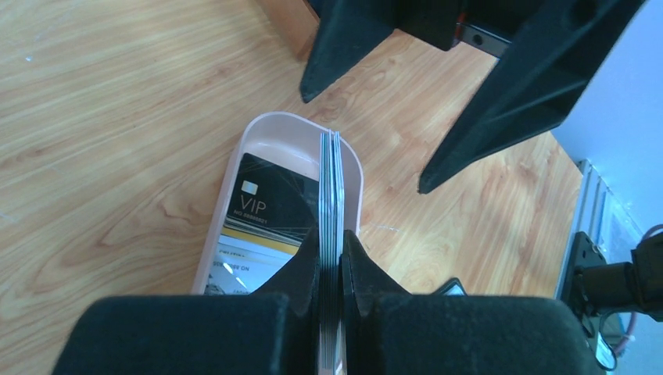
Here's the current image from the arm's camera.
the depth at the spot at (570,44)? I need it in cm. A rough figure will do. About 11 cm.
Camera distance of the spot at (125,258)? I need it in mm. About 209 mm.
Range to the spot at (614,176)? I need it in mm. About 661 mm.
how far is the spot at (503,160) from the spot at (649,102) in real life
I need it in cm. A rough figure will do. About 31 cm.
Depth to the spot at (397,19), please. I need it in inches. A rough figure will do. About 8 in.
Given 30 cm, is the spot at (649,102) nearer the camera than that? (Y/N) N.
